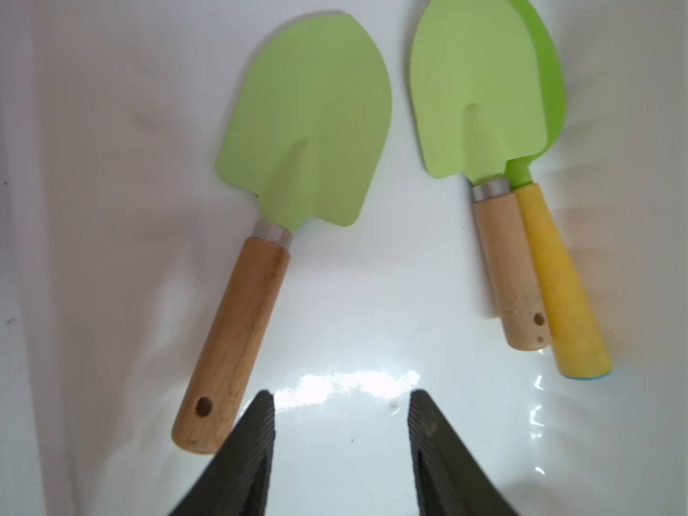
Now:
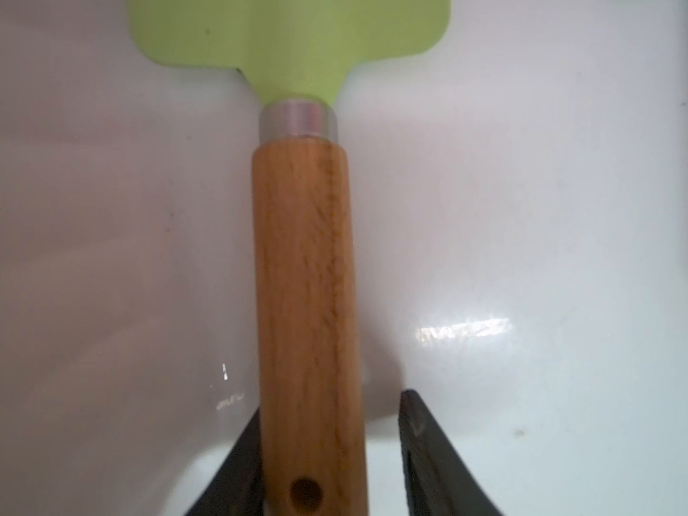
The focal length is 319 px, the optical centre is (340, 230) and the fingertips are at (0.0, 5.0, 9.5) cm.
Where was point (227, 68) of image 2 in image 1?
[251, 192]
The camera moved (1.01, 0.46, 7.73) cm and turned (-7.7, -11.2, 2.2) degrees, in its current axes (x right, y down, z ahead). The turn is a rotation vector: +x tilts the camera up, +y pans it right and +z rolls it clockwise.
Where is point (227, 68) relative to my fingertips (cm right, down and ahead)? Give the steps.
In image 1: (251, 192)
Lens distortion: small, but non-square pixels can throw off triangulation
Estimated depth ≈ 8.0 cm
Right of the camera ≈ -2.8 cm
Down from the camera ≈ -3.8 cm
Offset = (right, down, depth) − fingertips = (-2.8, -3.8, 8.0) − (0.0, 5.0, 9.5) = (-2.8, -8.8, -1.5) cm
Between the fingers? no
